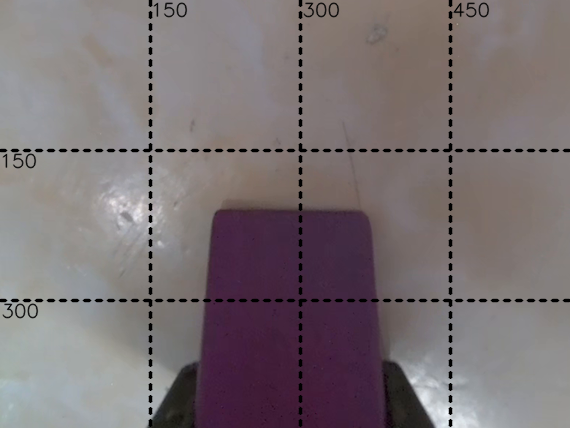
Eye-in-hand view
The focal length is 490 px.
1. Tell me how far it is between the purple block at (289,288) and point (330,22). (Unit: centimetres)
roughly 4.3 cm
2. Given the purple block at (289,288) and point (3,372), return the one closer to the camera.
the purple block at (289,288)
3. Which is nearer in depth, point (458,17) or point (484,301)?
point (458,17)
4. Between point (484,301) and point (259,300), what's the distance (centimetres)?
roughly 4.4 cm
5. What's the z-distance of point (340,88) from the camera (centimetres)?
roughly 8.4 cm
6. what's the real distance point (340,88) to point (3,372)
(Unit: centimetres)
roughly 9.2 cm
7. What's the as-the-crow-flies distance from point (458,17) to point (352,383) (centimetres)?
roughly 5.8 cm
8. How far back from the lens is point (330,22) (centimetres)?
roughly 8.0 cm
